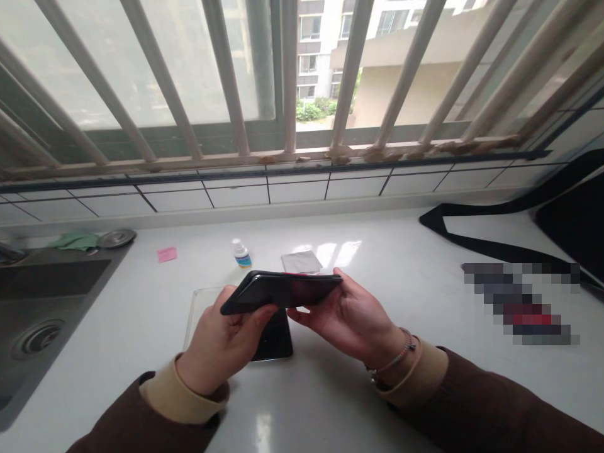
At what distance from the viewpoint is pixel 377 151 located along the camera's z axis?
1.538 feet

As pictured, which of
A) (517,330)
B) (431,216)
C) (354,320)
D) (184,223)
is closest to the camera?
(354,320)

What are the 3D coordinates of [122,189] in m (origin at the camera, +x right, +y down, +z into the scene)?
(-0.416, -0.113, 0.417)

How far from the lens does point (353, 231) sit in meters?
0.546

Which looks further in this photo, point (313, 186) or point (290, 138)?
point (313, 186)

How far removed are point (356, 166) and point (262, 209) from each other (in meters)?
0.265

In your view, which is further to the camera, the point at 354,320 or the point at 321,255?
the point at 321,255

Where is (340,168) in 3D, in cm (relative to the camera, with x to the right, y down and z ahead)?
(8.6, -17.8, 48.1)

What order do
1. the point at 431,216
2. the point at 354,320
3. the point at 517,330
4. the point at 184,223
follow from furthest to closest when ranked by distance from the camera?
the point at 431,216
the point at 184,223
the point at 517,330
the point at 354,320

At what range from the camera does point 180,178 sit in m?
0.423

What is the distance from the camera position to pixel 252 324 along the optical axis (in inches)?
8.50

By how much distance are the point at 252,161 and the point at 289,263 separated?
1.009ft

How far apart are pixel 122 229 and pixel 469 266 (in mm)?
823

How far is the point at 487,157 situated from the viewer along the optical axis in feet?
1.769

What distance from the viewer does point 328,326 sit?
0.283 m

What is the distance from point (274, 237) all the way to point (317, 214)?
0.485ft

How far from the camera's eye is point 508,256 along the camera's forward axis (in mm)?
474

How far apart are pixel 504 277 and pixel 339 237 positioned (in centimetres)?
30.4

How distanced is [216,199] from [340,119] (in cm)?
35.4

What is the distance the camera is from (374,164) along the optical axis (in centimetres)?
49.4

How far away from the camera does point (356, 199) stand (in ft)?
1.884

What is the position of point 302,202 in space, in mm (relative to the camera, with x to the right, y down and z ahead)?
(-1, -85, 552)
